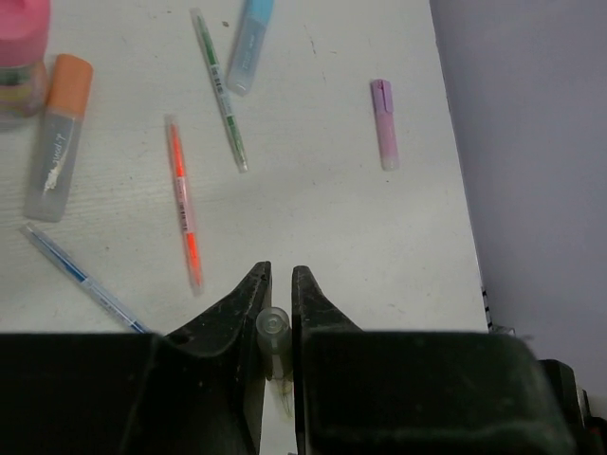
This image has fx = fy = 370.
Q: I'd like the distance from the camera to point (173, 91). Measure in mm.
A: 322 mm
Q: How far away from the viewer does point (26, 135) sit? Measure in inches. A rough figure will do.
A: 10 in
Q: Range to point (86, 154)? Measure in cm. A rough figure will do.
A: 28 cm
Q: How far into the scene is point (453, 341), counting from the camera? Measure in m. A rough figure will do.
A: 0.03 m
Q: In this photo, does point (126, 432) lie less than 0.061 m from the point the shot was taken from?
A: Yes
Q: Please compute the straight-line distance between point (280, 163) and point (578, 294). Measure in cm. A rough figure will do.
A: 52 cm
